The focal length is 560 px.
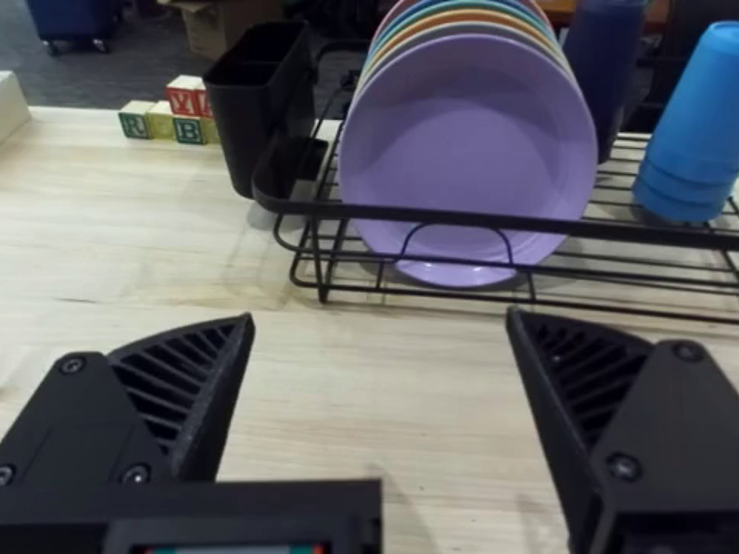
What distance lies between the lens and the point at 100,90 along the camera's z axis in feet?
9.285

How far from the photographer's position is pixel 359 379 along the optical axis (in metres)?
0.359

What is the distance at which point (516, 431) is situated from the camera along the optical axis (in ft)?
1.086

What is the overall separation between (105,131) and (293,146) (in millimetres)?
277

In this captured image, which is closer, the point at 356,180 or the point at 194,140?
the point at 356,180

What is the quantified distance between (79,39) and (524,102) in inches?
139.81

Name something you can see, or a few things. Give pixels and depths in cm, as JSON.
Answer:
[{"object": "rack", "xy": [568, 270], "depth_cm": 43.1}]

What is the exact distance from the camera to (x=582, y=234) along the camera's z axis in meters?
0.318

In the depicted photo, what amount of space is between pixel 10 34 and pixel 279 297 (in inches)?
156.03

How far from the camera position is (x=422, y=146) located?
39.4 cm

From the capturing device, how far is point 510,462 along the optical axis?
0.316 meters

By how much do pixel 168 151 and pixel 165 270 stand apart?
19.4cm

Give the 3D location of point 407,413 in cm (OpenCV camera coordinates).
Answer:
(2.3, 8.2, 34.0)

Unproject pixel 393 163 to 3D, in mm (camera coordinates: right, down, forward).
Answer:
(17, -81, 401)

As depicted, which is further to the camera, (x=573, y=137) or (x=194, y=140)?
(x=194, y=140)

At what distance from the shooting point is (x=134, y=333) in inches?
15.26

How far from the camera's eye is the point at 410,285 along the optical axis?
1.393 ft

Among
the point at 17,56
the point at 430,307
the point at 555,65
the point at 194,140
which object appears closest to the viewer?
the point at 555,65
